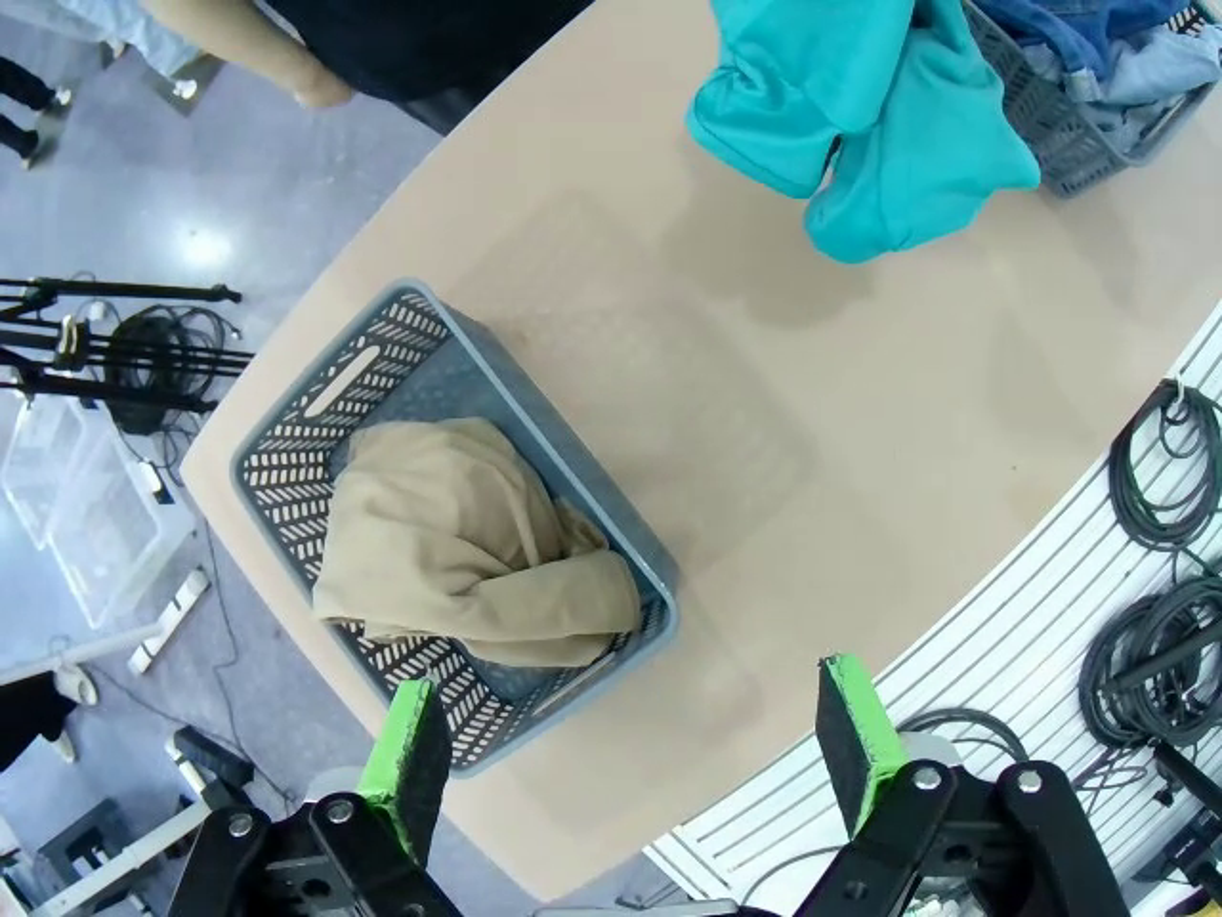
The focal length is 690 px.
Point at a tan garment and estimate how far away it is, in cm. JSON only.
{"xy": [451, 543], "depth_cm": 43.6}
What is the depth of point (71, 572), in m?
1.63
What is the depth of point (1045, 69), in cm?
34.6
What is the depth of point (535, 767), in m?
0.59
